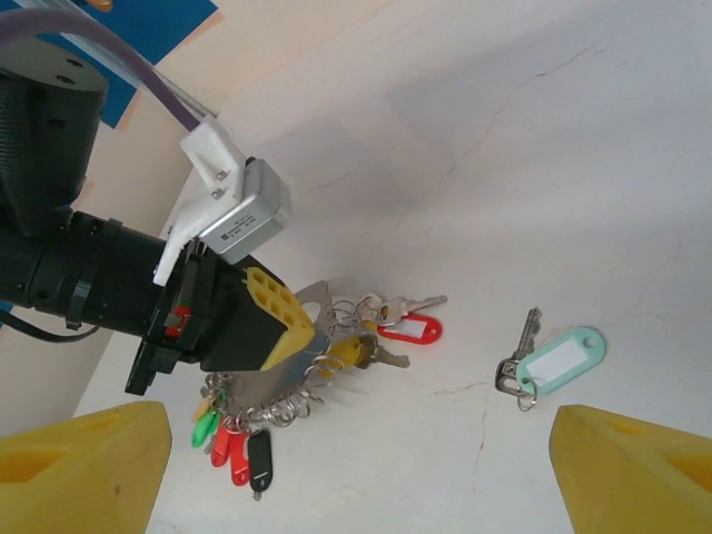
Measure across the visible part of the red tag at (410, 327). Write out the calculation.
Actual size: about 2.1 cm
Opposite edges: (408, 342), (413, 313)
Apparent size = sqrt((413 - 408)^2 + (342 - 313)^2) = 29 px
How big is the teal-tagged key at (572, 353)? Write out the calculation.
Actual size: about 4.9 cm
Opposite edges: (520, 384), (601, 337)
Apparent size = sqrt((601 - 520)^2 + (384 - 337)^2) = 94 px
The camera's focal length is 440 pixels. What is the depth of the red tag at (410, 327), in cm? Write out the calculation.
Distance from the camera = focal length * actual size / apparent size = 440 * 2.1 / 29 = 31.9 cm
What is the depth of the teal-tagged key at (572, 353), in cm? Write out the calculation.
Distance from the camera = focal length * actual size / apparent size = 440 * 4.9 / 94 = 22.9 cm
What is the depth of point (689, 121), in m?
0.248
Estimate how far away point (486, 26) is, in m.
0.411
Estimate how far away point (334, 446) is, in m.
0.313
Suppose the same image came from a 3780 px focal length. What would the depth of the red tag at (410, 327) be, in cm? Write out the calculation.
Distance from the camera = focal length * actual size / apparent size = 3780 * 2.1 / 29 = 273.7 cm
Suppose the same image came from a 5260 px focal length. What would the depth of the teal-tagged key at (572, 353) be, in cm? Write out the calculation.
Distance from the camera = focal length * actual size / apparent size = 5260 * 4.9 / 94 = 274.2 cm
